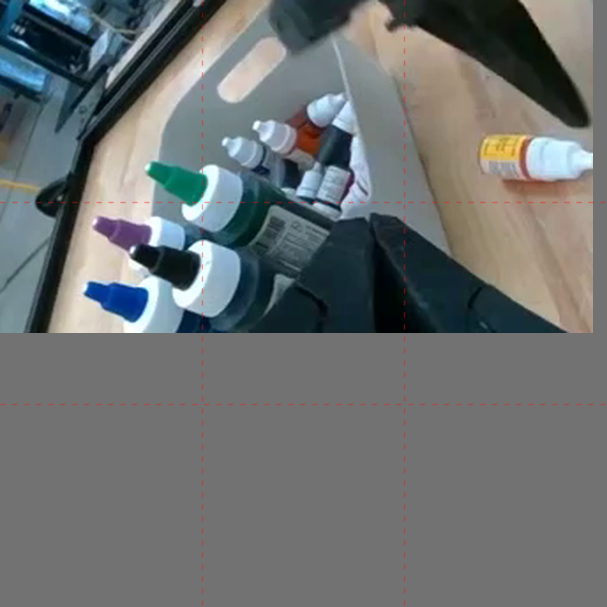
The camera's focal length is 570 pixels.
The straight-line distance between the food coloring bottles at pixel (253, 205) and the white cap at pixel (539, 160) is 119 millimeters.
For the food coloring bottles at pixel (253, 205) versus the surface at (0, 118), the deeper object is the surface at (0, 118).
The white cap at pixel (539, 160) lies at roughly 225 millimeters from the camera.
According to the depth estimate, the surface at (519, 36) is 188 millimeters from the camera.
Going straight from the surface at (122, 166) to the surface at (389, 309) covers 630 millimeters.
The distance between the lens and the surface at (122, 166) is 676 millimeters.
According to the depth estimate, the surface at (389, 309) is 85 millimeters from the camera.
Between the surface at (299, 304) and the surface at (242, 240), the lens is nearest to the surface at (299, 304).
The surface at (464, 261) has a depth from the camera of 249 millimeters.
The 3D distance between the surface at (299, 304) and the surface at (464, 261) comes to 195 millimeters.
